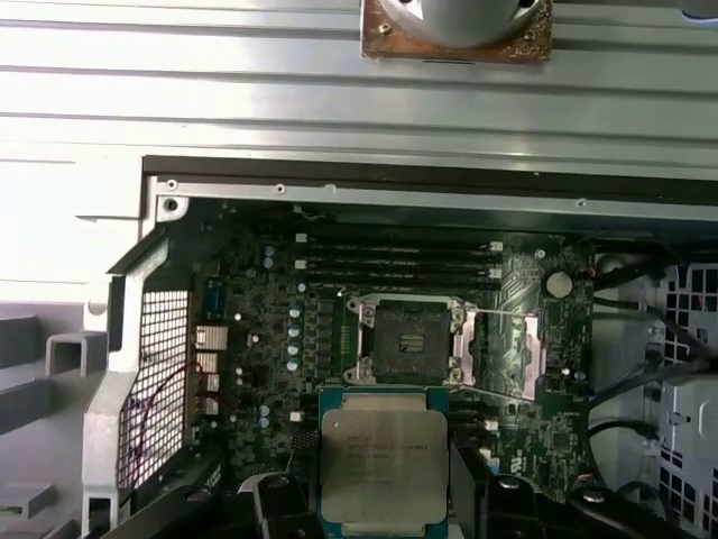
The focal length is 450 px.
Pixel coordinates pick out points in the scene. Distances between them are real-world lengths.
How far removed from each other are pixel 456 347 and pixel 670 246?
0.180 metres

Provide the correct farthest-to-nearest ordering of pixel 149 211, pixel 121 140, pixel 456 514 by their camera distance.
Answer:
pixel 121 140
pixel 149 211
pixel 456 514

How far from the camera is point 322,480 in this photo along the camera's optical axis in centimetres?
14.9

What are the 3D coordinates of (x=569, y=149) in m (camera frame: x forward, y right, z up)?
(0.376, 0.181, 0.106)

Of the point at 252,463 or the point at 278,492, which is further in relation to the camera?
the point at 252,463

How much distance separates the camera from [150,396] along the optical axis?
0.795ft

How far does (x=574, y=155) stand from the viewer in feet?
1.235

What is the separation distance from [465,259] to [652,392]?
19.3cm

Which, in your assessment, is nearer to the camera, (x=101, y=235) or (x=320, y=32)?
(x=101, y=235)

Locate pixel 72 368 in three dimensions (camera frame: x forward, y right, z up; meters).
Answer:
(0.344, -0.222, -0.074)

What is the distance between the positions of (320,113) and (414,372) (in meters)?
0.226

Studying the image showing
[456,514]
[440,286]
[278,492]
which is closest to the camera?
[278,492]

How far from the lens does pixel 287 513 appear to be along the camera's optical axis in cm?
9.6

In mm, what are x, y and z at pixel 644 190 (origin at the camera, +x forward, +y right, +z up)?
(201, 131, 38)

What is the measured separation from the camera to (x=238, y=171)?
201 millimetres

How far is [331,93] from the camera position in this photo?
37.6cm

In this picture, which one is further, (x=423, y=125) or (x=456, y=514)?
(x=423, y=125)

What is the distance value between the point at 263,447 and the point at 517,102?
35.4 centimetres

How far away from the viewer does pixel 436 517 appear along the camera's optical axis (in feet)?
0.488

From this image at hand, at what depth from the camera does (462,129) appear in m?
0.376

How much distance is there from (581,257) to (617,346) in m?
0.083

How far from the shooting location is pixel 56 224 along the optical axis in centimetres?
37.5

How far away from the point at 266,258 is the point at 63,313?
18.2 cm
